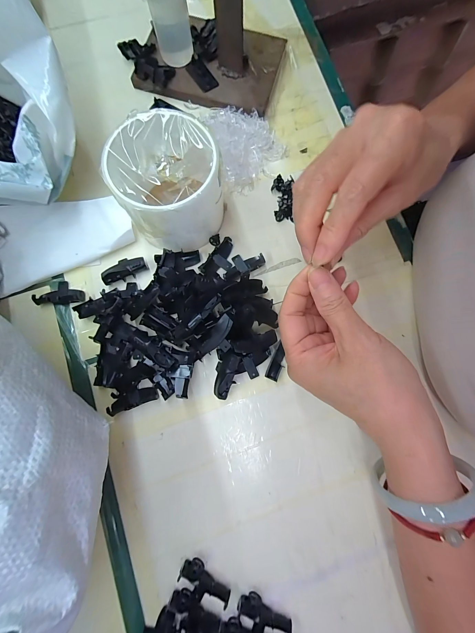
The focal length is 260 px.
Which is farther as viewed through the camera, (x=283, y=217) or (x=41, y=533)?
(x=283, y=217)

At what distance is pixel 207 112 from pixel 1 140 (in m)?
0.192

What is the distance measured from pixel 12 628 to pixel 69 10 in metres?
0.540

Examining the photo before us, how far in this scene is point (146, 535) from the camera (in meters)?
0.211

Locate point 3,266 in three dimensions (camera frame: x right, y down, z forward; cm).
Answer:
(-22.1, -4.7, 24.3)

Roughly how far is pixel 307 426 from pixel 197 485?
0.107 m

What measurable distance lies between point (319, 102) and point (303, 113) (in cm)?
2.3

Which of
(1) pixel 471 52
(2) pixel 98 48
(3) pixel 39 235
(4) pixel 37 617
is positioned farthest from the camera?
(1) pixel 471 52

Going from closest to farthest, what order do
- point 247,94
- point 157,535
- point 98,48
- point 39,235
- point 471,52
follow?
point 157,535 → point 39,235 → point 247,94 → point 98,48 → point 471,52

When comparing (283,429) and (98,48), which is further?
(98,48)

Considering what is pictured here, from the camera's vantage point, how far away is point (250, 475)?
0.717 feet

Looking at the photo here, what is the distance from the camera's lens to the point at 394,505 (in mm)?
155

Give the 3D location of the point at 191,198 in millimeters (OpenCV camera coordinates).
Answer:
(-33, -85, 185)

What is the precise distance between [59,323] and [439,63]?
0.932m

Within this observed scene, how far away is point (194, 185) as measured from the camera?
0.186 metres

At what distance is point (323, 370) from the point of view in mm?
158

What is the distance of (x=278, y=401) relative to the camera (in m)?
0.227

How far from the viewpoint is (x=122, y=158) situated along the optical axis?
19.1 centimetres

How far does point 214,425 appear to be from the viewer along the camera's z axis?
22.5 centimetres

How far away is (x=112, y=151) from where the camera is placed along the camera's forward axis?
7.54 inches

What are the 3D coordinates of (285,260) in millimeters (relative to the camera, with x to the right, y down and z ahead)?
(47, -55, 252)

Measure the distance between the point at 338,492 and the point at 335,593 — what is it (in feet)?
0.245

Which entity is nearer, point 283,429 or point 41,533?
point 41,533
